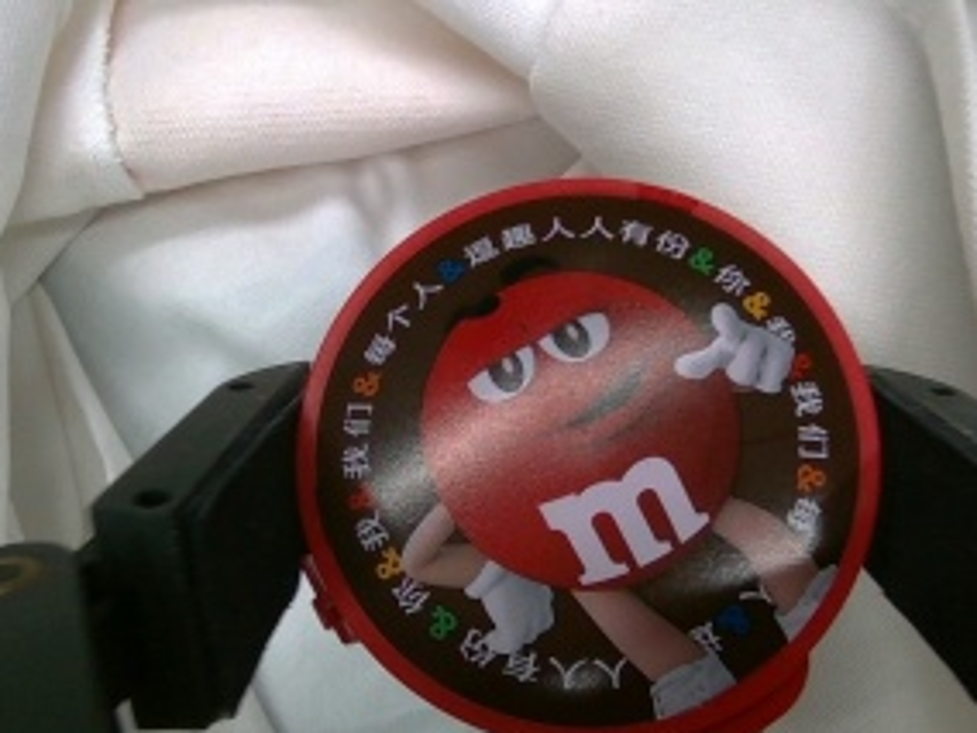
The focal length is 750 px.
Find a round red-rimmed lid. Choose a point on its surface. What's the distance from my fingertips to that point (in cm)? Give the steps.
Where the fingertips would meet: pixel (600, 426), depth ≈ 11.2 cm
Round red-rimmed lid: pixel (589, 421), depth ≈ 8.4 cm
Ahead = object depth - fingertip depth = 8.4 - 11.2 = -2.8 cm
Right of the fingertips ≈ -0.4 cm
Down from the fingertips ≈ -0.1 cm
Straight-line distance = √(ahead² + right² + down²) = √((-2.8)² + (-0.4)² + (-0.1)²) = 2.8 cm
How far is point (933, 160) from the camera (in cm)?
11.7
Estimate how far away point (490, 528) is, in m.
0.08
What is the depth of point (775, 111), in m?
0.12
